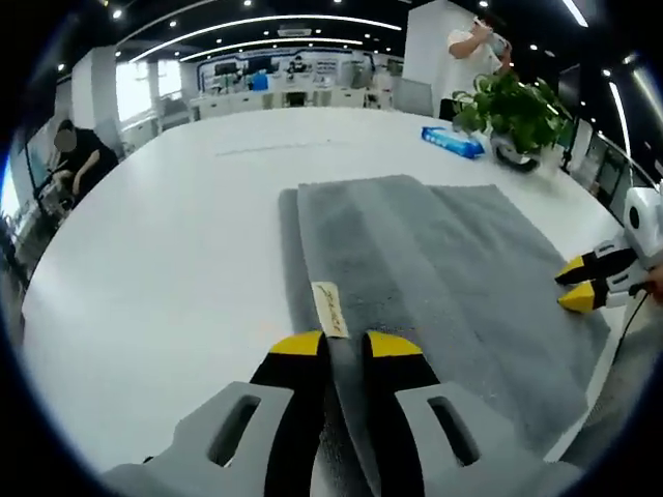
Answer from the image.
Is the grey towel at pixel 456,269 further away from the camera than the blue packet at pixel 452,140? No.
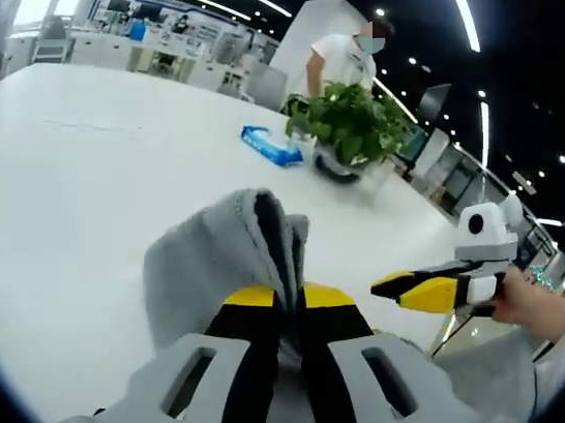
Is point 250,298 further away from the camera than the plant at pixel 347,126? No.
